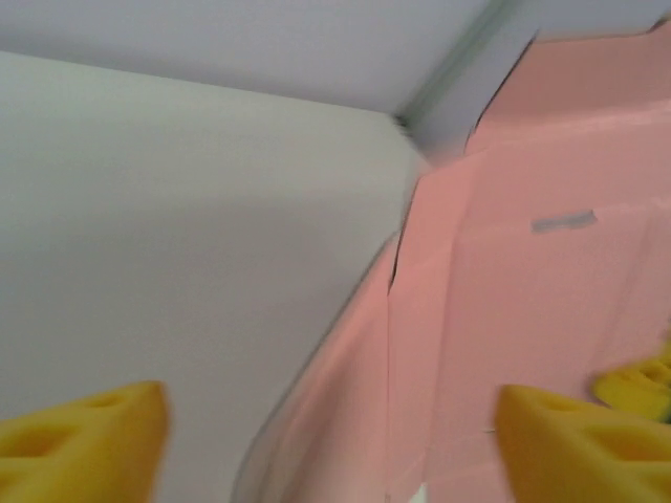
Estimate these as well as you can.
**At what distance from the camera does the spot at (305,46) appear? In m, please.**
0.623 meters.

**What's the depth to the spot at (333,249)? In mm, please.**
About 487 millimeters.

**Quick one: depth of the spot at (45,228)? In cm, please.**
I'd say 31.7 centimeters.

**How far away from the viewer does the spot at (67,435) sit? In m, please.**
The camera is 0.068 meters from the spot at (67,435).

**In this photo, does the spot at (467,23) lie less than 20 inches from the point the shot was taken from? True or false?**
false

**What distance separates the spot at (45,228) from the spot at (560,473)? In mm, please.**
Roughly 365 millimeters in a straight line.

